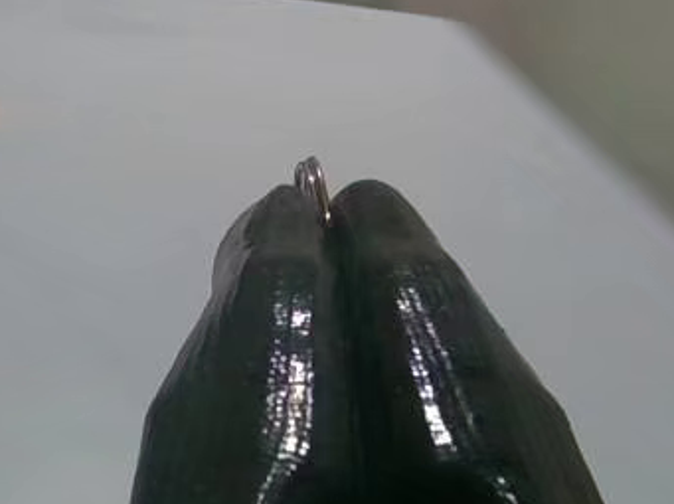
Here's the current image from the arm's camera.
### Guess how far the surface at 564,423 is from the lens. Use centimeters. Round it. Return JSON.
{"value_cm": 7}

### Guess how far the surface at 556,246 is from the lens. Use centimeters. Round it. Return JSON.
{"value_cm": 37}

### Guess how far the surface at 149,16 is from the lens. Use centimeters. Round it. Return JSON.
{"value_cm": 76}

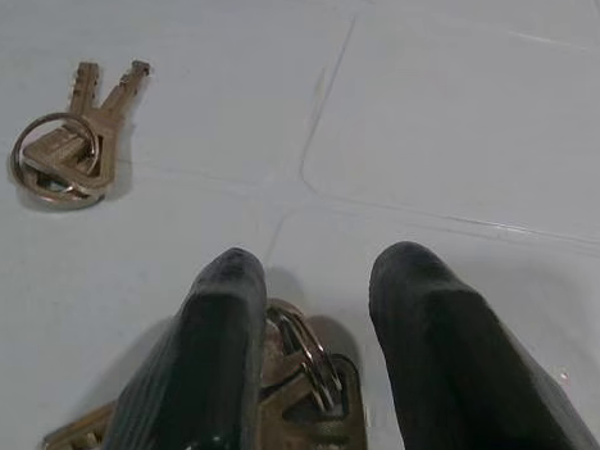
### Guess how far the surface at 531,48 is from the lens. Use centimeters. Round it. Return JSON.
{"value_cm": 21}

### Guess how far the surface at 89,200 is from the lens. Use centimeters. Round it. Return JSON.
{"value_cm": 13}

### Guess how far the surface at 292,162 is from the lens. Use centimeters. Round it. Return JSON.
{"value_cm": 15}

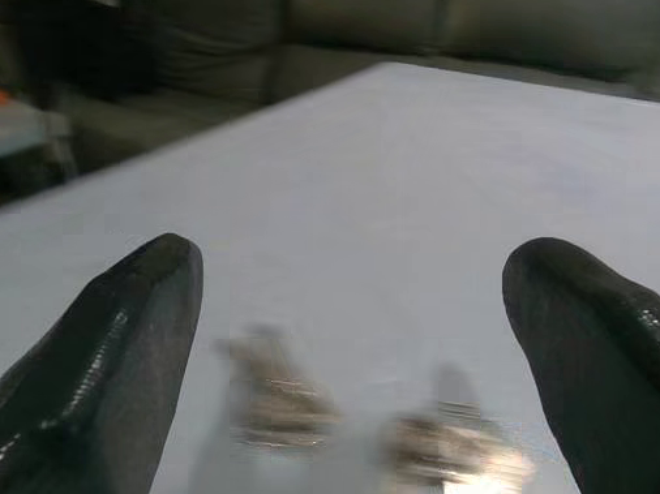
### Guess how far the keys @ 428,447 is from the lens. Use centimeters. Round it. Return JSON.
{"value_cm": 17}

### Guess how far the surface at 245,166 is from the lens. Use centimeters. Round it. Return JSON.
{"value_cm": 38}

### Guess how far the surface at 191,274 is from the lens. Use centimeters. Round it. Return JSON.
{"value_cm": 10}

